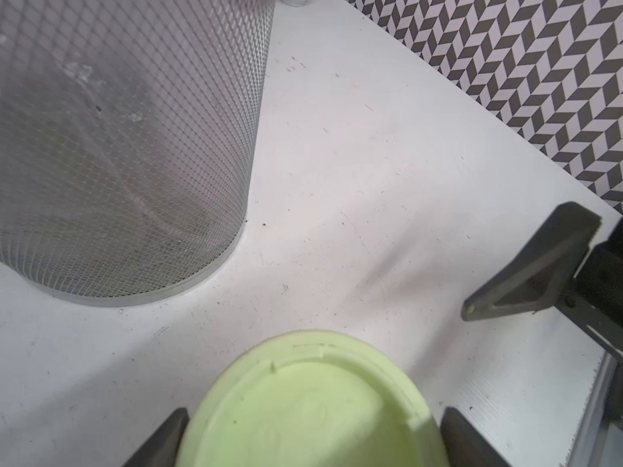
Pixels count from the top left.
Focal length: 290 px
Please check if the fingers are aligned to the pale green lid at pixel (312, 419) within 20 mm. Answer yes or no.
yes
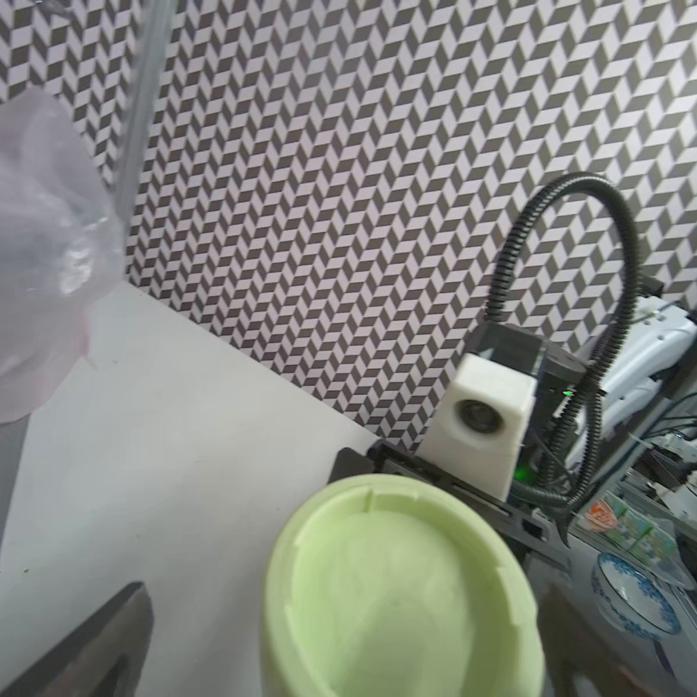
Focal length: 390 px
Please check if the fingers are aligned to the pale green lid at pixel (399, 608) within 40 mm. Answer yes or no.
yes
